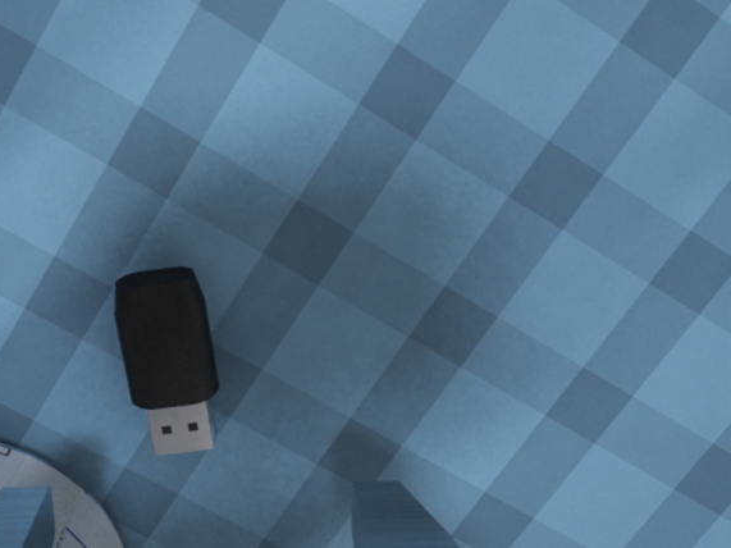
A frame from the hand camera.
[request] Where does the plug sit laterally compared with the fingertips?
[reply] 8 millimetres left
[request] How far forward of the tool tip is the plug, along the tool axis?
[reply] Approximately 33 millimetres
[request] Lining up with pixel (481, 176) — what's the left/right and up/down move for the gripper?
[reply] 52 millimetres right, 42 millimetres up
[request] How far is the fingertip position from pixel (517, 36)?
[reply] Approximately 98 millimetres
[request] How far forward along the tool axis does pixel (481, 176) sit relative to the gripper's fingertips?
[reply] Approximately 43 millimetres
